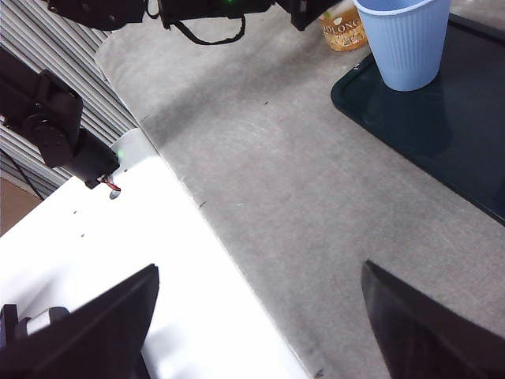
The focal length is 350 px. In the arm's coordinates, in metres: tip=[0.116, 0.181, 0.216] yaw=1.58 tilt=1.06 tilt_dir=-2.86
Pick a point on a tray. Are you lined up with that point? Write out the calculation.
Tray: pixel (446, 125)
Spot straight below the gripper: (372, 367)
Gap right in the picture ≈ 0.106 m
Gap up in the picture ≈ 0.196 m
Picture right, in the arm's axes = (cos(yaw), sin(yaw)) = (cos(1.58), sin(1.58)) = (-0.009, 1.000)
Picture up, in the arm's axes = (-sin(yaw), cos(yaw)) = (-1.000, -0.009)
Move = gap right × picture right + gap up × picture up = 0.106 × (-0.009, 1.000) + 0.196 × (-1.000, -0.009) = (-0.197, 0.104) m
Goal = tip + move = (0.116, 0.181) + (-0.197, 0.104) = (-0.081, 0.285) m
Length of the move = √((-0.197)² + 0.104²) = 0.223 m
Lined up (within 0.02 m)? 0.223 ≥ 0.02, so no
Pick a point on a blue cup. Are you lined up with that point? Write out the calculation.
Blue cup: pixel (405, 31)
Spot straight below the gripper: (372, 367)
Gap right in the picture ≈ 0.089 m
Gap up in the picture ≈ 0.234 m
Picture right, in the arm's axes = (cos(yaw), sin(yaw)) = (cos(1.58), sin(1.58)) = (-0.009, 1.000)
Picture up, in the arm's axes = (-sin(yaw), cos(yaw)) = (-1.000, -0.009)
Move = gap right × picture right + gap up × picture up = 0.089 × (-0.009, 1.000) + 0.234 × (-1.000, -0.009) = (-0.235, 0.087) m
Goal = tip + move = (0.116, 0.181) + (-0.235, 0.087) = (-0.119, 0.268) m
Length of the move = √((-0.235)² + 0.087²) = 0.251 m
Lined up (within 0.02 m)? 0.251 ≥ 0.02, so no
